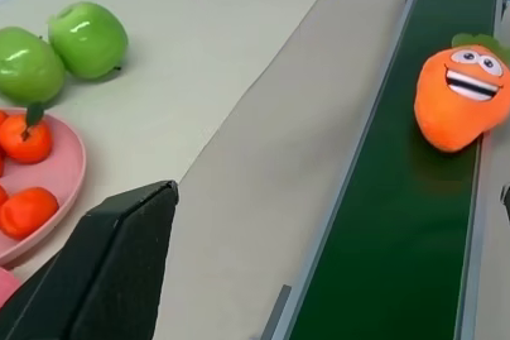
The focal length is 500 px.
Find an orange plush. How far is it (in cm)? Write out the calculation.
Location: (466, 84)
Endpoints: (439, 52), (490, 128)
Apparent span = sqrt((490 - 439)^2 + (128 - 52)^2) = 92 px
Real span ≈ 6.7 cm
Depth = focal length * real span / apparent span = 500 * 6.7 / 92 = 36.4 cm
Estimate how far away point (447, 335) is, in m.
0.254
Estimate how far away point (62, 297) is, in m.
0.062
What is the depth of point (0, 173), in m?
0.412
